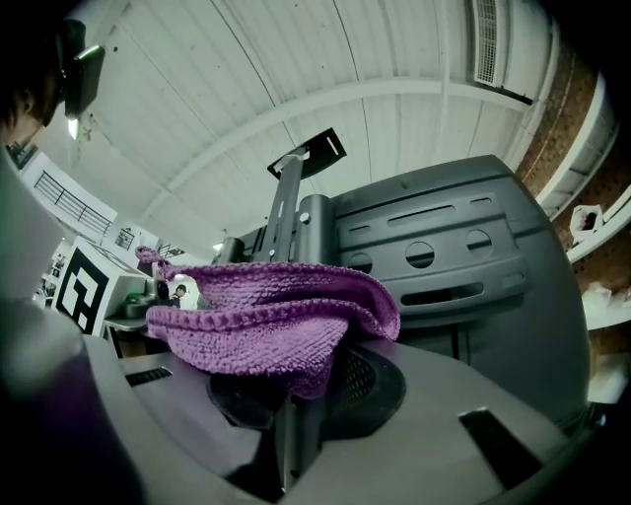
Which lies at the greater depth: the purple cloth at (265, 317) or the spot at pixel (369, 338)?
The spot at pixel (369, 338) is farther.
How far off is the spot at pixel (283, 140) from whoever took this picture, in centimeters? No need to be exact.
Maybe 124 centimeters.
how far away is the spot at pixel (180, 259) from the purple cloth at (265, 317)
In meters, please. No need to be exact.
They're about 6.29 meters apart.
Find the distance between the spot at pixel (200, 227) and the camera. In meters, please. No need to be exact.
I'd estimate 2.42 meters.
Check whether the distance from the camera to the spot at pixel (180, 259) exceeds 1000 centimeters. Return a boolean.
False
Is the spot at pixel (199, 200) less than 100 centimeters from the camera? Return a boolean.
False
